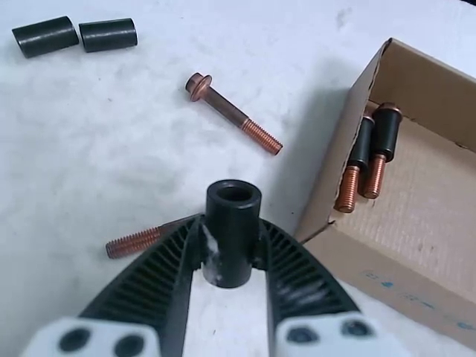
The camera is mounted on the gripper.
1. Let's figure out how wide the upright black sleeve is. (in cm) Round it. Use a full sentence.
The upright black sleeve is roughly 2 centimetres across.
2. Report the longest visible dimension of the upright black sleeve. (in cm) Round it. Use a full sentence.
The span of the upright black sleeve along its longest direction is 4 centimetres.
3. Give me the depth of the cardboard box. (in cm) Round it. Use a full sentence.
Seen from the camera, the cardboard box lies at a depth of 22 centimetres.
